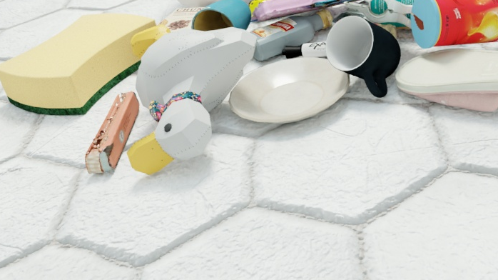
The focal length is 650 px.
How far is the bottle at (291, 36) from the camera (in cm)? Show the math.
Edges: (255, 46), (332, 18)
True span: about 14.9 cm
Span in the image = sqrt((332 - 255)^2 + (46 - 18)^2) = 82 px
Depth = focal length * true span / span in the image = 650 * 14.9 / 82 = 118.1 cm
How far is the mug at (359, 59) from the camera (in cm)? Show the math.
Edges: (331, 27), (393, 73)
True span: about 11.7 cm
Span in the image = sqrt((393 - 331)^2 + (73 - 27)^2) = 77 px
Depth = focal length * true span / span in the image = 650 * 11.7 / 77 = 98.8 cm
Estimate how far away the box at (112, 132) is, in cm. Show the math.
Edges: (134, 92), (94, 173)
True span: about 13.8 cm
Span in the image = sqrt((134 - 94)^2 + (173 - 92)^2) = 90 px
Depth = focal length * true span / span in the image = 650 * 13.8 / 90 = 99.7 cm
